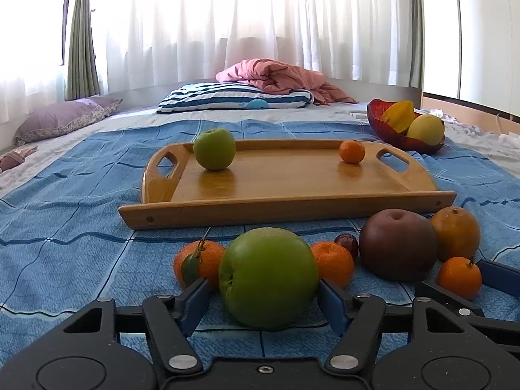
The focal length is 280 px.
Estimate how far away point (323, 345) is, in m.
0.14
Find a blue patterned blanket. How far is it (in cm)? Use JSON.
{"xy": [64, 241], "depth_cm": 22.6}
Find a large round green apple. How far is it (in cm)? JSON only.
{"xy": [268, 276], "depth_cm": 13.4}
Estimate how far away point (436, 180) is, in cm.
36.8
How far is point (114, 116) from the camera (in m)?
1.32
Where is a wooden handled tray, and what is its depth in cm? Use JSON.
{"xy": [285, 208], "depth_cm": 25.6}
